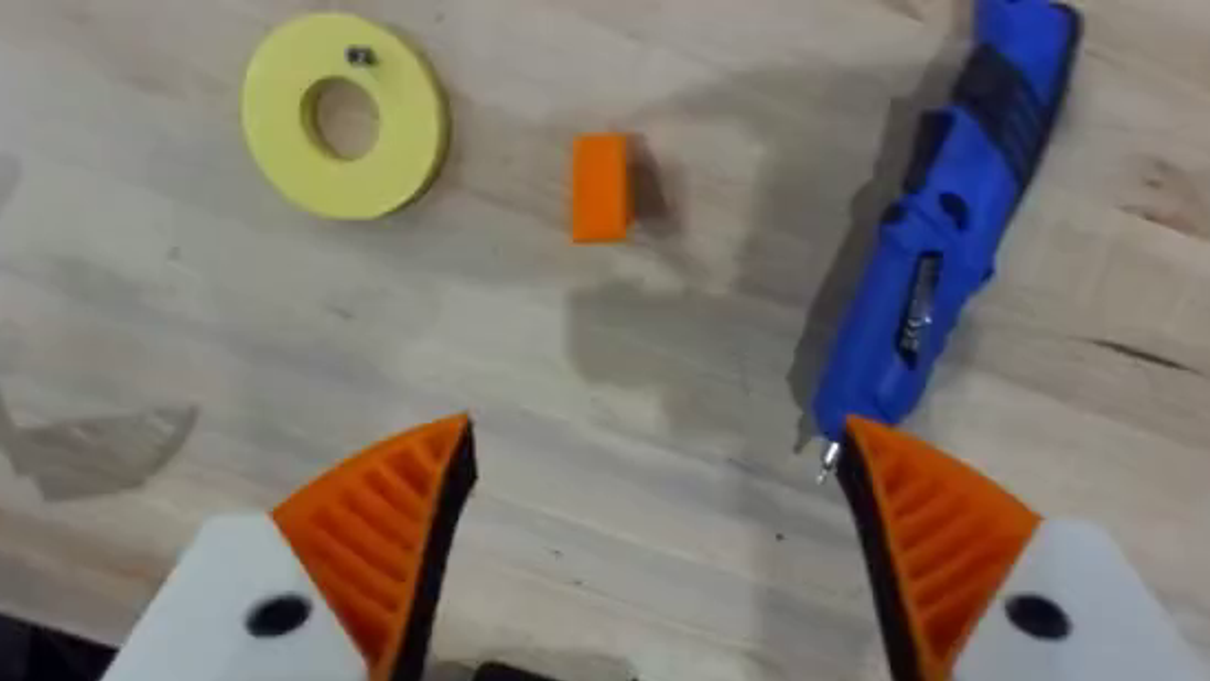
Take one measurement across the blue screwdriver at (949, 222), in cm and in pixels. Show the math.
Real size: about 4.7 cm
Endpoints: (894, 199), (996, 242)
Size in pixels = sqrt((996 - 894)^2 + (242 - 199)^2) = 111 px
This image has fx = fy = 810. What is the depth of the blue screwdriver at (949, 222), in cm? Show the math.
Depth = focal length * real size / size in pixels = 810 * 4.7 / 111 = 34.3 cm
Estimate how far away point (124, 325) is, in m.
0.41
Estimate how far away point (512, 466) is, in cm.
42.6
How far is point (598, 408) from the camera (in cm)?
41.5
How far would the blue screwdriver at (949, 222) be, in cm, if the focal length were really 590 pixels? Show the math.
Depth = focal length * real size / size in pixels = 590 * 4.7 / 111 = 25.0 cm
